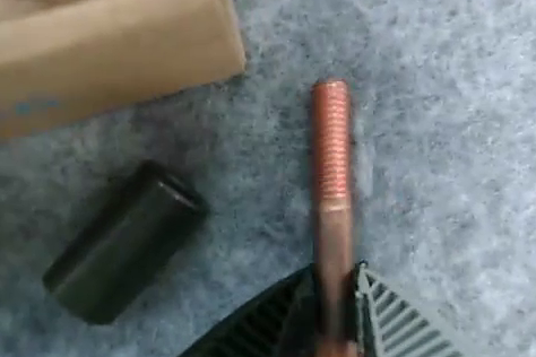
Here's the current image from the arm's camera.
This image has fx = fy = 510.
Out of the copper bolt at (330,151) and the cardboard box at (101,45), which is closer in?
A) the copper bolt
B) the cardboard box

B)

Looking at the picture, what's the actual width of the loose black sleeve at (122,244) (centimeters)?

1.8cm

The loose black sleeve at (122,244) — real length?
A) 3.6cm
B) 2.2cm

A)

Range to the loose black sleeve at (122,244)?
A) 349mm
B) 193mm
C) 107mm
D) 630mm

C)

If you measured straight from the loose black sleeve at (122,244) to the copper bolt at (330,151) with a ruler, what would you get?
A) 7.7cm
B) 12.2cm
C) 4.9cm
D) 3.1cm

C)

